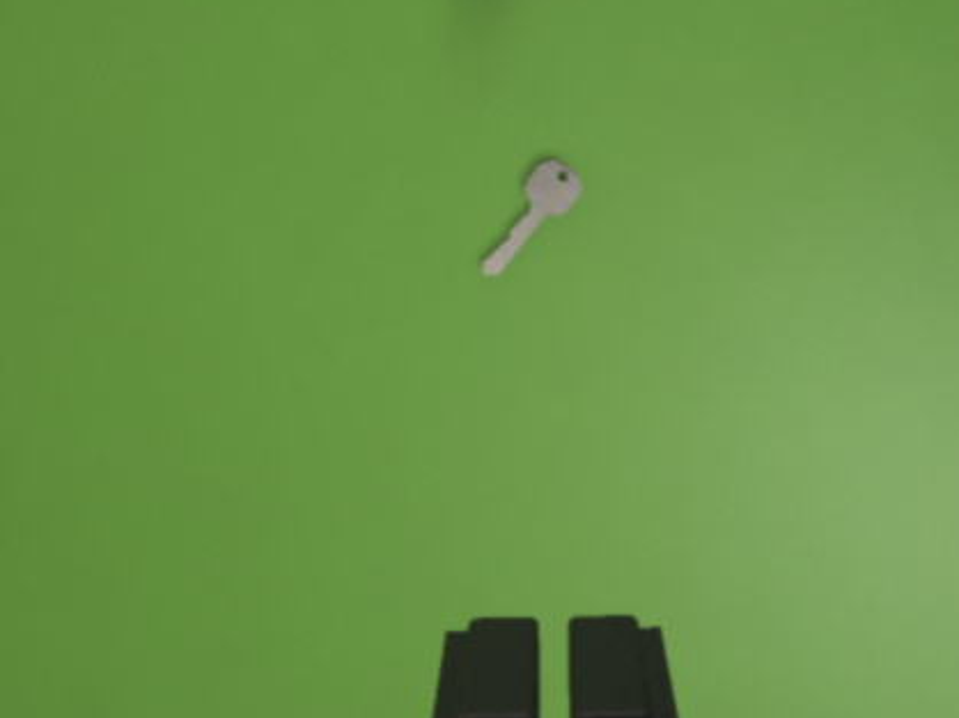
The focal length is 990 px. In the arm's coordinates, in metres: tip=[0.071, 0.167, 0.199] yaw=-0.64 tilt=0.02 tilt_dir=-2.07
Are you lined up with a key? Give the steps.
Key: pixel (544, 203)
Where the gripper would land: (545, 255)
Gap right in the picture ≈ 0.000 m
Gap up in the picture ≈ 0.020 m
Picture right, in the arm's axes = (cos(yaw), sin(yaw)) = (cos(-0.64), sin(-0.64)) = (0.802, -0.597)
Picture up, in the arm's axes = (-sin(yaw), cos(yaw)) = (0.597, 0.802)
Move = gap right · picture right + gap up · picture up = 0.000 · (0.802, -0.597) + 0.020 · (0.597, 0.802) = (0.012, 0.016) m
Goal = tip + move = (0.071, 0.167) + (0.012, 0.016) = (0.083, 0.183) m
Length of the move = √(0.012² + 0.016²) = 0.02000 m
Lined up (within 0.02 m)? 0.02000 ≥ 0.02, so no
